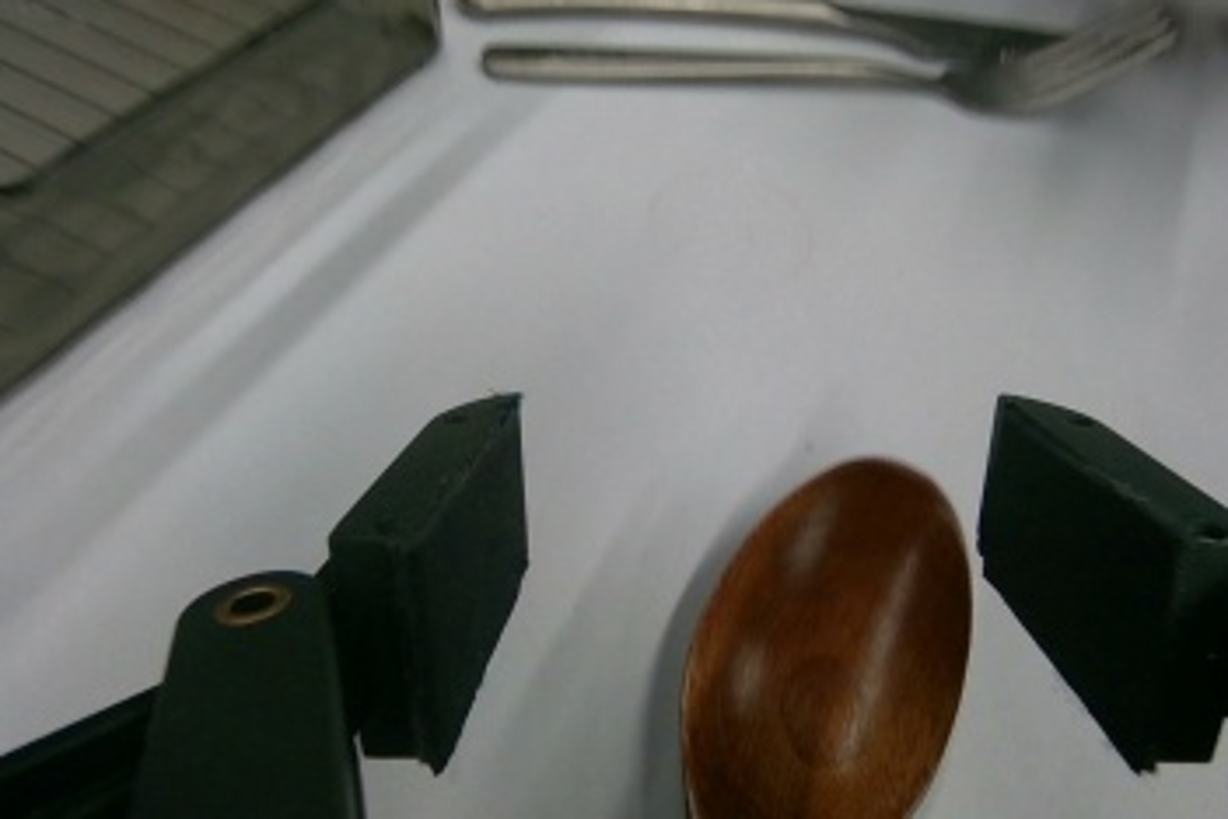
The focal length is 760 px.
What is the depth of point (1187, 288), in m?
0.20
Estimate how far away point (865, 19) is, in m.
0.23
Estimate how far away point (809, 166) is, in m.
0.20
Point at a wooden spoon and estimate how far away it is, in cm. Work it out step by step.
Location: (827, 670)
Endpoints: (694, 638), (967, 638)
Size in the image = 967 - 694 = 273 px
Real size: about 4.5 cm
Depth = focal length * real size / size in the image = 760 * 4.5 / 273 = 12.5 cm
